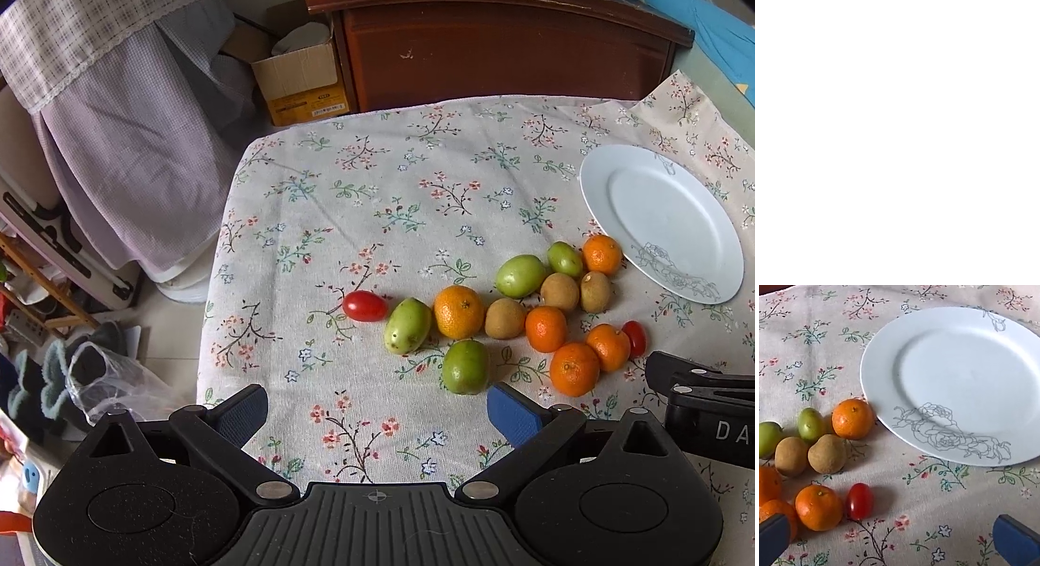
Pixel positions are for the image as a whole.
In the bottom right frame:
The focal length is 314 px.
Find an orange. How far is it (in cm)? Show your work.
Pixel: (853, 418)
Edges: (831, 419), (876, 419)
Apparent size = 876 - 831 = 45 px
True size ~ 3.5 cm
Distance = focal length * true size / apparent size = 314 * 3.5 / 45 = 24.4 cm
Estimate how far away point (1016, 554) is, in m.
0.107
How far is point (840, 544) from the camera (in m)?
0.205
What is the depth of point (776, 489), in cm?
21.1
